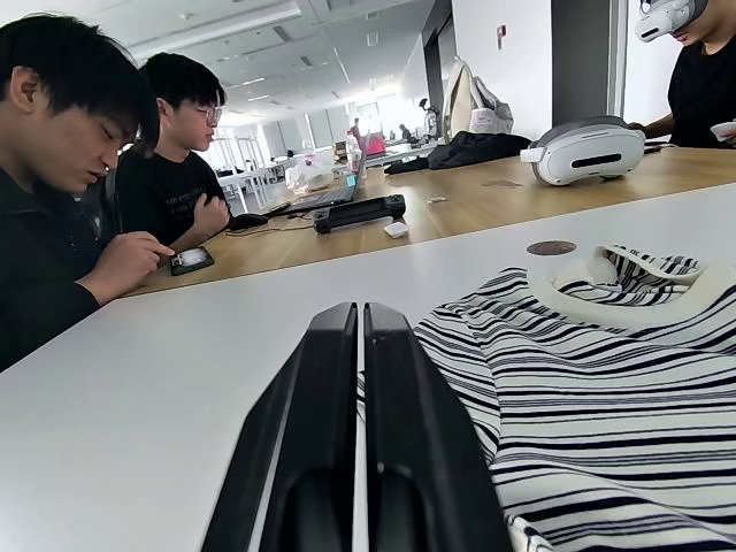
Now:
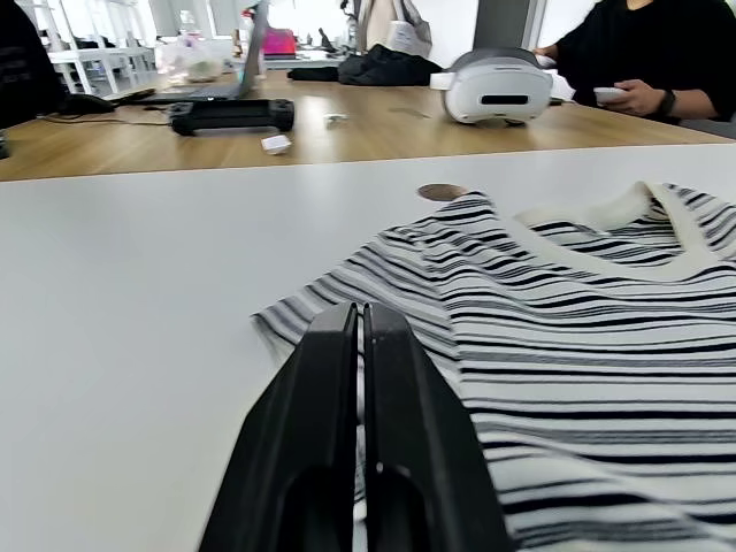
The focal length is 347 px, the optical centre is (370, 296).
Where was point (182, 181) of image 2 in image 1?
[336, 266]
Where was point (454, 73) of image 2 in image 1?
[543, 147]
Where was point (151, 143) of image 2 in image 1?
[303, 242]
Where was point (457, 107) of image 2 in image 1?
[549, 174]
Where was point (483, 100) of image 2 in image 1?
[575, 164]
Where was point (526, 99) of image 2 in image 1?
[618, 156]
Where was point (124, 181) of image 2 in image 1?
[298, 271]
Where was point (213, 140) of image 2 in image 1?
[346, 234]
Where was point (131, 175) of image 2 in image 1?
[300, 267]
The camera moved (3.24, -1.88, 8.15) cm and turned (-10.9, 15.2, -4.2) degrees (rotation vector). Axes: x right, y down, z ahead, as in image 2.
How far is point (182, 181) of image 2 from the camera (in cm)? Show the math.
Match in image 1: (336, 266)
Lens distortion: small
Without the rotation = (336, 266) rotated by (10.9, -15.2, 4.2) degrees = (240, 187)
Disparity in x = 240 - 182 = 58 px
Pixels from centre = 240 - 370 = -130 px
Depth = (focal length * move right - pixels from centre * move ahead) / disparity = (347 * 3.24 - (-130) * 8.15) / 58 = (1124.28 - (-1059.5)) / 58 = 2183.78 / 58 = 37.7 cm
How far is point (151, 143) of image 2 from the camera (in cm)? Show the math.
Match in image 1: (303, 242)
Lens distortion: small
Without the rotation = (303, 242) rotated by (10.9, -15.2, 4.2) degrees = (200, 153)
Disparity in x = 200 - 151 = 49 px
Pixels from centre = 200 - 370 = -170 px
Depth = (focal length * move right - pixels from centre * move ahead) / disparity = (347 * 3.24 - (-170) * 8.15) / 49 = (1124.28 - (-1385.5)) / 49 = 2509.78 / 49 = 51.2 cm
